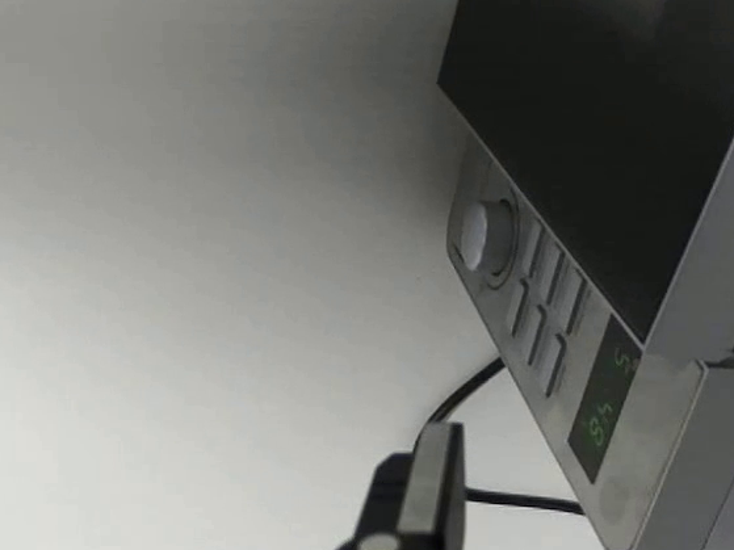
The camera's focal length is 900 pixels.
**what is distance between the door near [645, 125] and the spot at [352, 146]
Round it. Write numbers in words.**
twenty-three centimetres

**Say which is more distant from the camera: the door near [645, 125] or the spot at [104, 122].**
the spot at [104, 122]

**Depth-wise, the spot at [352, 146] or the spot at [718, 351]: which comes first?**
the spot at [718, 351]

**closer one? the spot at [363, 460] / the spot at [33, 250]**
the spot at [33, 250]

